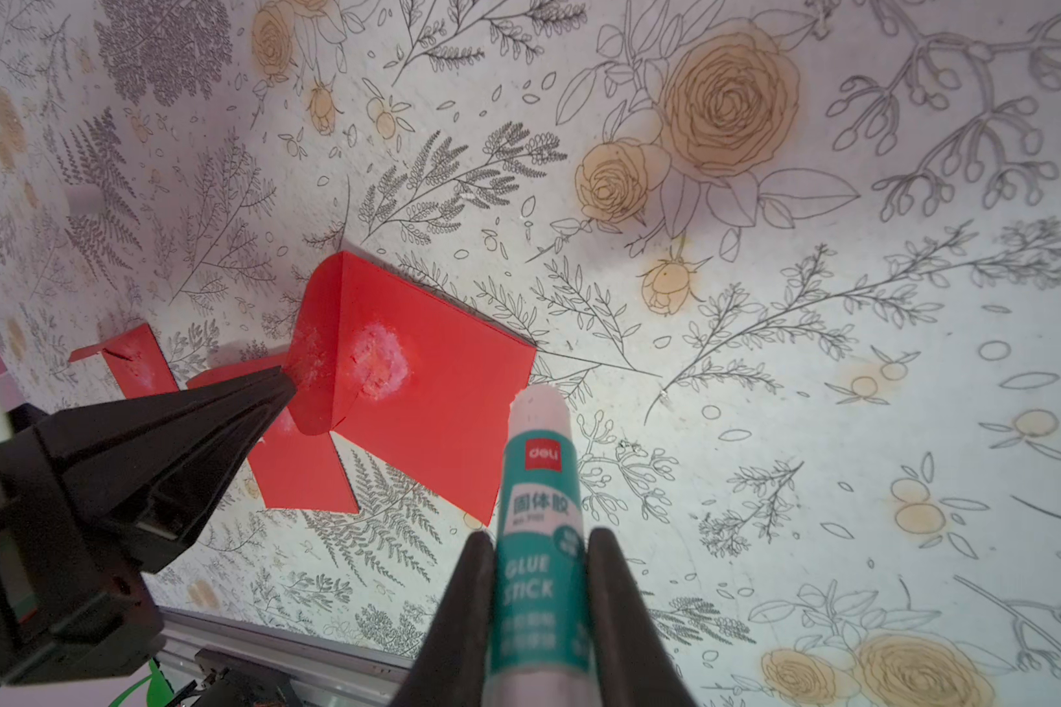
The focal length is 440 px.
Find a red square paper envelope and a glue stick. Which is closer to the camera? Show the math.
Red square paper envelope: pixel (296, 465), depth ≈ 31.3 cm
Glue stick: pixel (538, 649), depth ≈ 6.8 cm
Comparison: 6.8 < 31.3
Answer: glue stick
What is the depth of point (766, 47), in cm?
12.7
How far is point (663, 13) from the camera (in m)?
0.135
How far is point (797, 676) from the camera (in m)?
0.183
